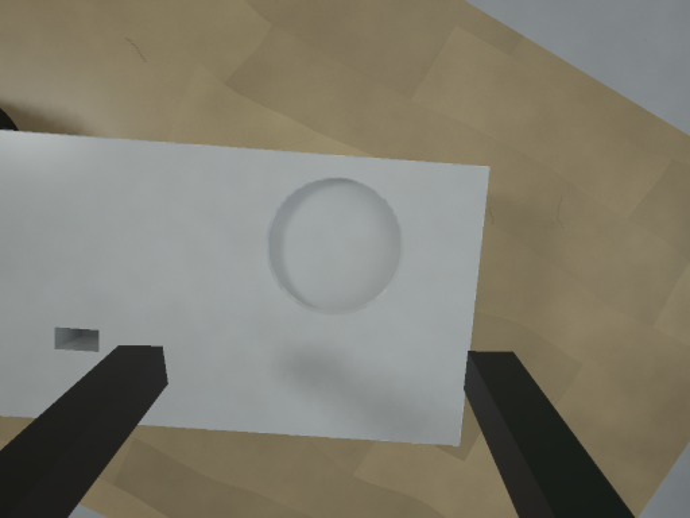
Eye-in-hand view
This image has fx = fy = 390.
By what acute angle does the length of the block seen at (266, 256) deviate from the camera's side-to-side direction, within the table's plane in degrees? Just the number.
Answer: 4
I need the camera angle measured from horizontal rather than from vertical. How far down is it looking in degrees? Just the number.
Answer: 84
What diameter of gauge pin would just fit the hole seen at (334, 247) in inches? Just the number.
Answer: 2.0
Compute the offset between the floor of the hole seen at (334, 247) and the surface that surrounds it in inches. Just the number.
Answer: 0.2
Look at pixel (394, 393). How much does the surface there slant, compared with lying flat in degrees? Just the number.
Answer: 0
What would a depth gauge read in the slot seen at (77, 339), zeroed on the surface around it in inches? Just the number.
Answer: 0.6
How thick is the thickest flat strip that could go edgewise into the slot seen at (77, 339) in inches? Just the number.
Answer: 0.3
